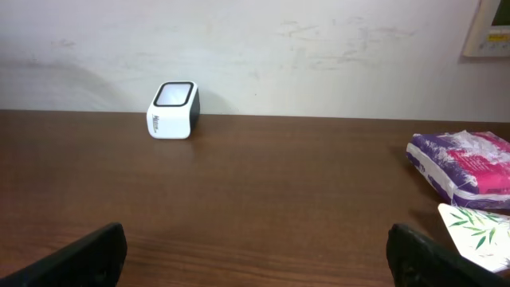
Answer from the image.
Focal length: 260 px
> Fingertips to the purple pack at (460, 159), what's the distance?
Around 367 millimeters.
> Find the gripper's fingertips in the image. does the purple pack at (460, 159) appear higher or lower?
Higher.
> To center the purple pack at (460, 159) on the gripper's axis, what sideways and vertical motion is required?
Right: 273 millimeters and down: 90 millimeters.
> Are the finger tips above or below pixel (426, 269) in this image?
Above.
